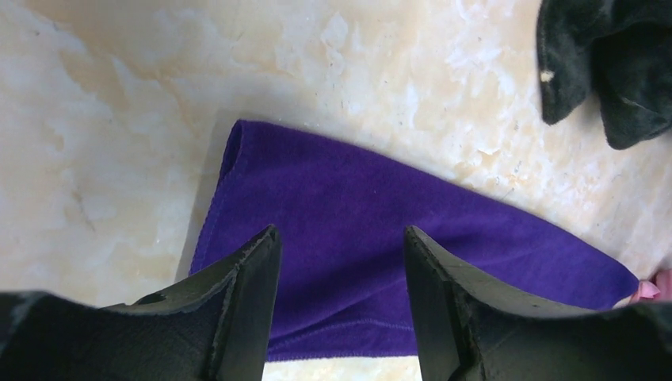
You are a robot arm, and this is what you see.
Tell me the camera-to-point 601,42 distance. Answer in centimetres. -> Maybe 25.7 centimeters.
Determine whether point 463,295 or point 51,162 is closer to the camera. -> Going with point 463,295.
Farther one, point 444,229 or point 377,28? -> Looks like point 444,229.
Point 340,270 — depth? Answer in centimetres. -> It's roughly 22.3 centimeters from the lens.
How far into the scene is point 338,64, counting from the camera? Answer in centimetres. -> I'd say 18.6 centimeters.
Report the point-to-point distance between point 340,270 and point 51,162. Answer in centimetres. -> About 15.8 centimeters.
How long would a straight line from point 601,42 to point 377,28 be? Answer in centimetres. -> Somewhere around 19.1 centimeters.
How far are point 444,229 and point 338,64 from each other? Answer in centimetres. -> About 14.4 centimeters.
